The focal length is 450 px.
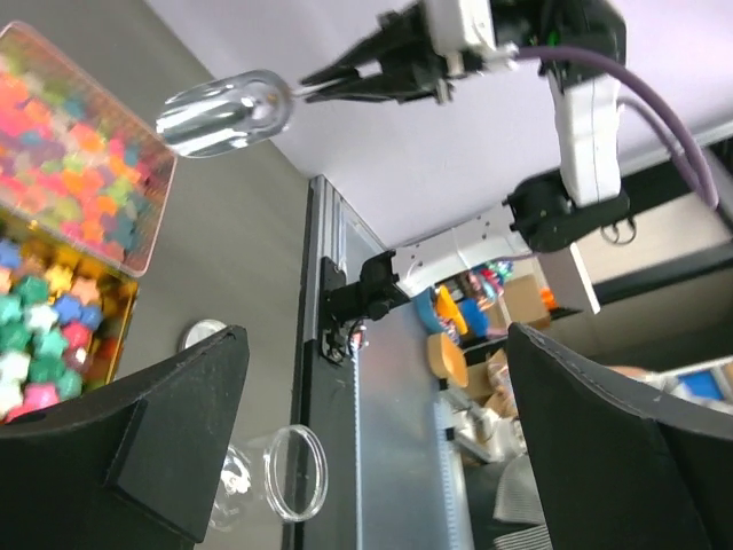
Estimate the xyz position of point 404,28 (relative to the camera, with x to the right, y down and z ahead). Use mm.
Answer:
(25, -192, 344)

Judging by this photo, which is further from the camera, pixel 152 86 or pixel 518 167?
pixel 518 167

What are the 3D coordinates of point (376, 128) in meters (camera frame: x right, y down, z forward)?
(0.007, -0.277, 0.844)

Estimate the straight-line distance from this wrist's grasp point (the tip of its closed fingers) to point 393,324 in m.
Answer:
0.841

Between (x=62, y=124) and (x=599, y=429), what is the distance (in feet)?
1.659

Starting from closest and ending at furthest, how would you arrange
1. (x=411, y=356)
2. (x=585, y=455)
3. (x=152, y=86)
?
(x=585, y=455)
(x=152, y=86)
(x=411, y=356)

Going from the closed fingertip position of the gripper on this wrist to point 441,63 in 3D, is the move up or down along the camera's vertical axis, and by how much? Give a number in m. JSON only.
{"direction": "up", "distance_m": 0.188}

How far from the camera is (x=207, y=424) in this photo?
115 millimetres

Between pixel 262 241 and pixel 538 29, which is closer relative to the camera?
pixel 538 29

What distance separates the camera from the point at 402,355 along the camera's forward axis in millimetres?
974

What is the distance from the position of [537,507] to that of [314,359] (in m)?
0.703

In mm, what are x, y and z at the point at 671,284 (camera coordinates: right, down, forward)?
(2494, 74, 3691)

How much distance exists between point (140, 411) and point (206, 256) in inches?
19.55

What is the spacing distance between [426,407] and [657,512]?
3.184 feet

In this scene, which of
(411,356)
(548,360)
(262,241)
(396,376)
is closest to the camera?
(548,360)

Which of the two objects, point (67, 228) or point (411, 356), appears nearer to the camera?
point (67, 228)

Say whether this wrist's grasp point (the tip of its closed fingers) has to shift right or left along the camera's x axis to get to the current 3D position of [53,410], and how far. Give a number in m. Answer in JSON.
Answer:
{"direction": "left", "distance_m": 0.057}

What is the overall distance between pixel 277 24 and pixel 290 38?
0.089ft

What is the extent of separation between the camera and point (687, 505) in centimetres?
6.2

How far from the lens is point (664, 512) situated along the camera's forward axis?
6.6cm

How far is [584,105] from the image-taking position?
1.390 feet

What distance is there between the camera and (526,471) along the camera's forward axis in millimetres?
1085

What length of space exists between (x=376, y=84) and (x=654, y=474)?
36.7 centimetres

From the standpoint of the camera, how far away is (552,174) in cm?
55.0

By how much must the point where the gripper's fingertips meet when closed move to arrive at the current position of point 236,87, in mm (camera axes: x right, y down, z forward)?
(-114, -175, 220)

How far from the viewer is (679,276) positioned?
3556mm

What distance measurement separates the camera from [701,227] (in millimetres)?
3554
